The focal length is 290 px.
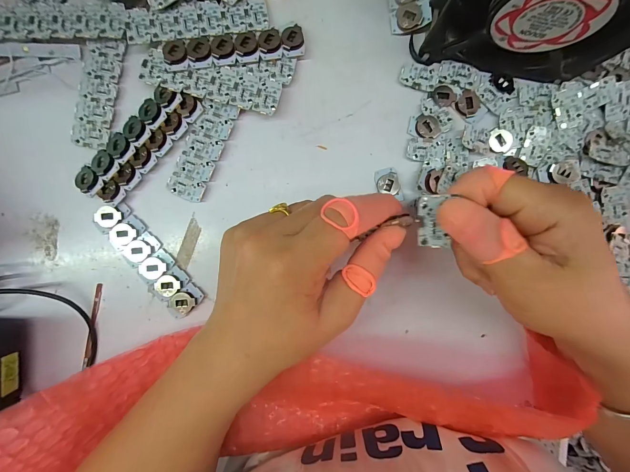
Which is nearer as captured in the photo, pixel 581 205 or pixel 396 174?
pixel 581 205

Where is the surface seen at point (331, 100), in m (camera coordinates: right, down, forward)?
(0.013, -0.110, 0.238)

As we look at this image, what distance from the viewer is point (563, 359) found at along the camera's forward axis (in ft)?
0.628

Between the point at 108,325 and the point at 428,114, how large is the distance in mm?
309

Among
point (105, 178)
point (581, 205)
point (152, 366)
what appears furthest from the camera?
point (105, 178)

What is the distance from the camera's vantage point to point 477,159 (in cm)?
23.3

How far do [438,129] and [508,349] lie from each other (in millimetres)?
185

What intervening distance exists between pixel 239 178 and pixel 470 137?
0.183 meters

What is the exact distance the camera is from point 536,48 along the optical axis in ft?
0.652

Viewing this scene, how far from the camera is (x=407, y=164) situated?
0.771 feet

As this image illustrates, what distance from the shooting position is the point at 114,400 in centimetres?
20.3

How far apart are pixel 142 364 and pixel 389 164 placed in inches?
9.20

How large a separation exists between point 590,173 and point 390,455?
0.255 m

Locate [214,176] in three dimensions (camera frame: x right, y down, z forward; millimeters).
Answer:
(-81, -48, 236)

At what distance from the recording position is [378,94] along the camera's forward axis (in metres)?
0.237

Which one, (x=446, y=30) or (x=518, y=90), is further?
(x=518, y=90)

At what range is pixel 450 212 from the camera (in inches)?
5.98

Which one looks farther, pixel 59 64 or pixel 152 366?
pixel 59 64

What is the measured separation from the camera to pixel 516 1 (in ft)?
0.551

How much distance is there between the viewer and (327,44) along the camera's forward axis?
0.779 feet

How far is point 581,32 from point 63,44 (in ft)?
1.199

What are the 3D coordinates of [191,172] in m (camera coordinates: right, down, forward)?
(-0.098, -0.051, 0.233)

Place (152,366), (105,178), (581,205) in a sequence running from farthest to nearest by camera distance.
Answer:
(105,178)
(152,366)
(581,205)
